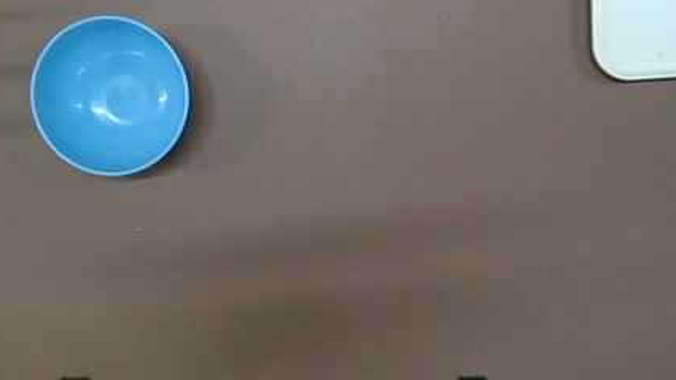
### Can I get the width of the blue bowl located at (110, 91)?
approximately 5.2 inches

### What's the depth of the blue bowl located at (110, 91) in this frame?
approximately 21.8 inches

